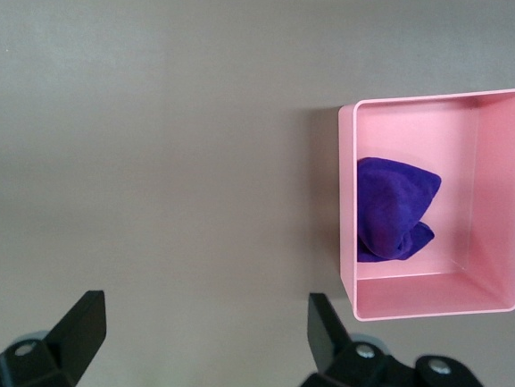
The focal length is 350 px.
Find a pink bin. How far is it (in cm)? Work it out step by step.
Location: (458, 137)
Endpoints: (427, 96), (429, 315)
Size in the image = sqrt((429 - 427)**2 + (315 - 96)**2) = 219 px
True size ~ 33.4 cm
Distance from the camera = focal length * true size / size in the image = 350 * 33.4 / 219 = 53.4 cm
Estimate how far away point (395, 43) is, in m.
0.522
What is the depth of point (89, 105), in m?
0.543
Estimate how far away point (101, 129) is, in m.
0.551
